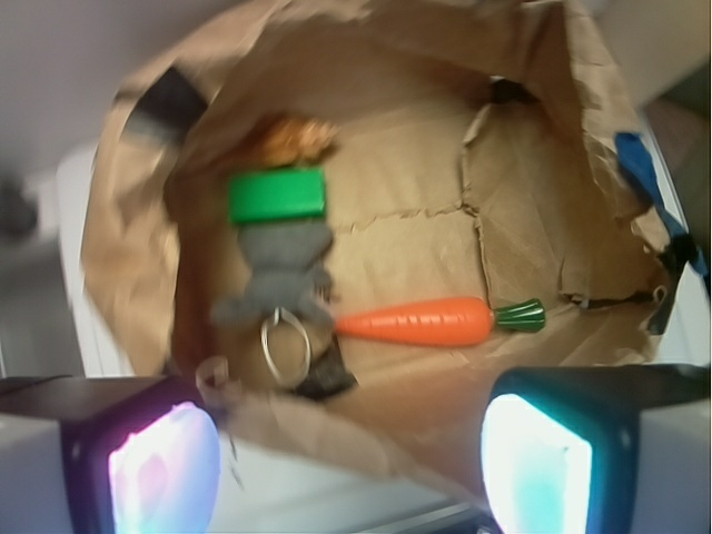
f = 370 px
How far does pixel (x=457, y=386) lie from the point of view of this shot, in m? 0.222 meters
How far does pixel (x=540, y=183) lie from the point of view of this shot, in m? 0.248 meters
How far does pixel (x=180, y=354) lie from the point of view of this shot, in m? 0.129 meters
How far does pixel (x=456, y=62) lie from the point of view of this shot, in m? 0.207 meters
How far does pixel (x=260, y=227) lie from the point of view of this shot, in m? 0.228 meters
